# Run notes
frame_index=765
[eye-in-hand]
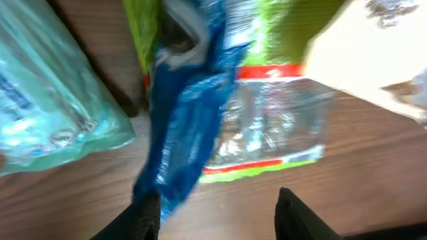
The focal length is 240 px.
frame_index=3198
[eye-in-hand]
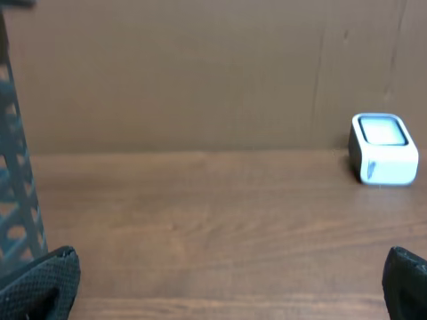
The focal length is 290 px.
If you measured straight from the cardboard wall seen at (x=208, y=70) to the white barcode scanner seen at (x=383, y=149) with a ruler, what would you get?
0.357 m

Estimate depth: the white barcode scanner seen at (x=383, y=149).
0.461 m

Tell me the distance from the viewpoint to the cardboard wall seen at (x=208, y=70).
0.587 m

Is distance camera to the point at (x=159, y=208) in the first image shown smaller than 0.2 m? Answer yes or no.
yes

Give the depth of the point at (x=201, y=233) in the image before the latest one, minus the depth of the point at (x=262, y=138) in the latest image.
-0.356 m

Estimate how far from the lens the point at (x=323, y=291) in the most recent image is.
0.296 m

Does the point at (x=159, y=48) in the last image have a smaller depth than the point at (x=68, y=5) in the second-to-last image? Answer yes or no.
no

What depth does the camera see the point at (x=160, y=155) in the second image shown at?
0.641 m

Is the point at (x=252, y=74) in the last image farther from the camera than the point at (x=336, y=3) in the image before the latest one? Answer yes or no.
yes

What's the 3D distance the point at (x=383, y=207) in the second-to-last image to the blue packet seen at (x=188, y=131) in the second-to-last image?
0.347 m

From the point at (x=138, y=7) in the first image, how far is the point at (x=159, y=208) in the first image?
0.101 m

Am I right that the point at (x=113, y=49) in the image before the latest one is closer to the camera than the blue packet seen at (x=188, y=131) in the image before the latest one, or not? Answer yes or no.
no

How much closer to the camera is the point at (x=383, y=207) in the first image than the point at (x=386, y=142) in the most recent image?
0.149 m

